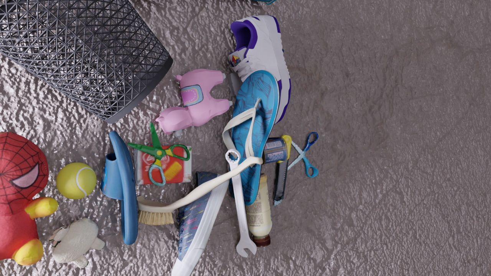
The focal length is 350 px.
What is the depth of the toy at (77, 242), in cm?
62.8
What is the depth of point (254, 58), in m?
0.712
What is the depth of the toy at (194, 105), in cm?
72.4
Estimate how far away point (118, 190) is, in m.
0.613
